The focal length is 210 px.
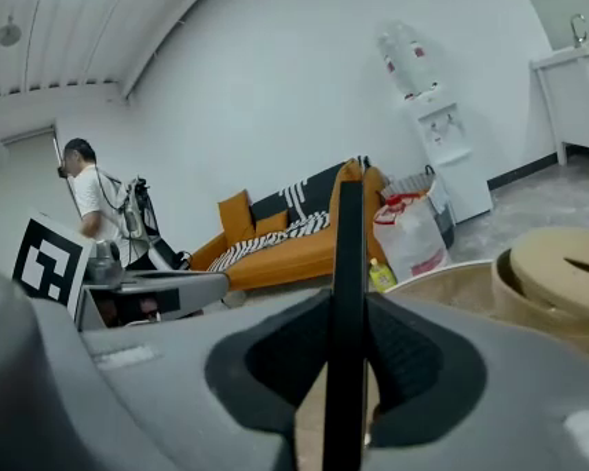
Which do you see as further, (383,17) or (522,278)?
(383,17)

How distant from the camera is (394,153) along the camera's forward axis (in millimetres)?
1293

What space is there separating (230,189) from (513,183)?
254.4cm

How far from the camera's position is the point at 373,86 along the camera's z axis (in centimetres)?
110.7

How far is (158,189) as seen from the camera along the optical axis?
8.972 feet

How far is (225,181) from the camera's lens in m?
2.109

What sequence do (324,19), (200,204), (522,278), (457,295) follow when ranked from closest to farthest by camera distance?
(522,278) → (457,295) → (324,19) → (200,204)

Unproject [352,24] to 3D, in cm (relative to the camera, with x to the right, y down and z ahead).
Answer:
(32.3, -143.0, 92.5)

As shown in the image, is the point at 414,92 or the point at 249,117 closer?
the point at 414,92

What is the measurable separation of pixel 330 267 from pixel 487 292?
0.880 metres

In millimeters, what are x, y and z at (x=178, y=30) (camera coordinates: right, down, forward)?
(-1409, -2011, 1498)

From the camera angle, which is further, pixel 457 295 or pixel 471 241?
pixel 471 241

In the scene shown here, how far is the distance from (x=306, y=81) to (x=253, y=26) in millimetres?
714

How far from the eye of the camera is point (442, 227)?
0.910 meters

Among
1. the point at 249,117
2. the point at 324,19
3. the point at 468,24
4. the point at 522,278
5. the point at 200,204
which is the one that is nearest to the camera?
the point at 522,278

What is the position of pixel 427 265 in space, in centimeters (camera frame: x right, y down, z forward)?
(51.3, 14.0, 72.6)

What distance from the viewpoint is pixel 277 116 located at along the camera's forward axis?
153.2 cm

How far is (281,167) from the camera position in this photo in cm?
174.8

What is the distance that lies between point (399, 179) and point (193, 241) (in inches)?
105.93

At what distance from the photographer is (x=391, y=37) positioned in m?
0.757

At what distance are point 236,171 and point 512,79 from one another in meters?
2.448

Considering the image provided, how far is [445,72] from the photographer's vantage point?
0.843 meters

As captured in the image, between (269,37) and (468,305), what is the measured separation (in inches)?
79.08
